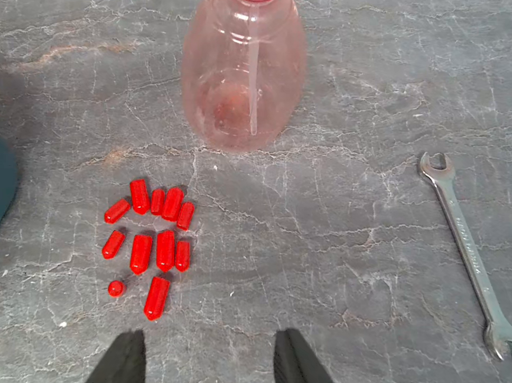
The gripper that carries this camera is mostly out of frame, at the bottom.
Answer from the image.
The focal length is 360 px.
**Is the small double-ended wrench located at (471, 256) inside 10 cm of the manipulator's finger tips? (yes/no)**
no

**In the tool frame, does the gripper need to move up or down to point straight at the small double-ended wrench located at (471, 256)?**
down

